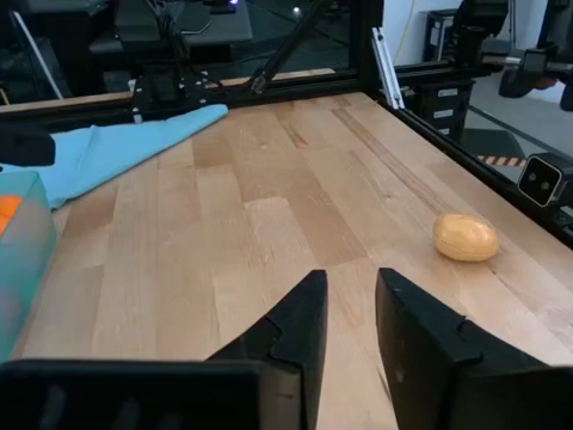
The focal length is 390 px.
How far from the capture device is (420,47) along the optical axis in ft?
11.52

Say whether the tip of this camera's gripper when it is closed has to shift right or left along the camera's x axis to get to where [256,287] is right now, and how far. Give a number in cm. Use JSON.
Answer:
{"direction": "left", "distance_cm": 4.4}

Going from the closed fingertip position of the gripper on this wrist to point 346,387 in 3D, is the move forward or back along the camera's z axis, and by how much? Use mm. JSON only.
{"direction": "forward", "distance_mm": 143}

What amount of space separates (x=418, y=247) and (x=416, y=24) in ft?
11.92

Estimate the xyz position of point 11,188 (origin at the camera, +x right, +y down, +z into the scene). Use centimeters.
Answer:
(-25.9, -2.5, 38.4)

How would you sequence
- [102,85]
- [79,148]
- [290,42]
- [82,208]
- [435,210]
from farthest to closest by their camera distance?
[102,85]
[290,42]
[79,148]
[82,208]
[435,210]

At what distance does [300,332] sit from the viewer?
6.8cm

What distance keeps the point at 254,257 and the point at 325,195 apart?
0.13 meters

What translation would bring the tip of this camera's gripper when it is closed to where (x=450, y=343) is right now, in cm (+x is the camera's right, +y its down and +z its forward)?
(0.8, 0.1, -4.6)

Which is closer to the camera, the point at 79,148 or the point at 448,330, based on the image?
the point at 448,330

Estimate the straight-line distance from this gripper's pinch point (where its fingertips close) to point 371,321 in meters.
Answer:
0.20

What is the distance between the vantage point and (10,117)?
66.8 cm

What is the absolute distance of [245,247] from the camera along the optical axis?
1.240 feet

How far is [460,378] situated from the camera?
53 millimetres

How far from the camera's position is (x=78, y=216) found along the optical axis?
44.0 centimetres

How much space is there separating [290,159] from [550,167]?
0.30 m

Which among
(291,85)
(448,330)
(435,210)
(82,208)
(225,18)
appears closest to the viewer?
(448,330)

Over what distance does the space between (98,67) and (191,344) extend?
0.84 metres

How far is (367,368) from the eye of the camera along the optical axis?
26.1 cm

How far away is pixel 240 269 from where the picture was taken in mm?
353

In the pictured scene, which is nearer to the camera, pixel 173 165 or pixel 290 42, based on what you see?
pixel 173 165

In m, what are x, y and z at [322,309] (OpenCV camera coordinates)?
(0.008, 0.020, 0.082)

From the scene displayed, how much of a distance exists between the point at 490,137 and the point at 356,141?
2358mm

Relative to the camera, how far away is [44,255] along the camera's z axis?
366 mm

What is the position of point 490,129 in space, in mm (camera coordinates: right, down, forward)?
(1435, -602, 2610)

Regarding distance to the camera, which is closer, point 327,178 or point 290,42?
point 327,178

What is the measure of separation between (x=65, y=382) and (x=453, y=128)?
0.90 m
